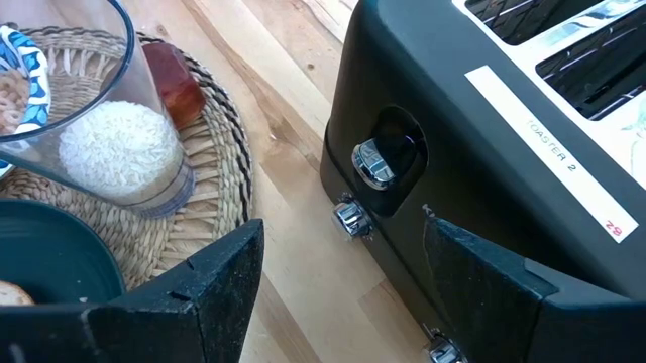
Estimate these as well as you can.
What is the depth gap between the gripper fingertips and the toaster, along the approach direction only (centimetres)? Leave out the unit. 0.7
How far is the toaster displaced sideways from the gripper fingers (centimetres)? Leave out the unit. Positive means left. -4.3
How long is a straight line from the fingertips to the dark teal round plate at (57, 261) (centimetres)? Leave out the unit. 23.5
